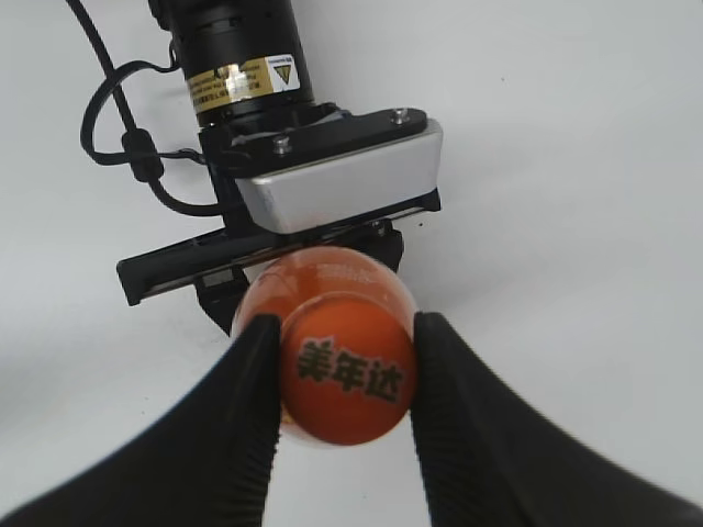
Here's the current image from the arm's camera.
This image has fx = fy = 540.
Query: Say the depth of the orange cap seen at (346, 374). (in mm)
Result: 105
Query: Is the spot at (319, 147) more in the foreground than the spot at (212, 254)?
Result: yes
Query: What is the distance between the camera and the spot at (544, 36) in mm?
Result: 371
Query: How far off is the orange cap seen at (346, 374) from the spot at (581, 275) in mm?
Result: 301
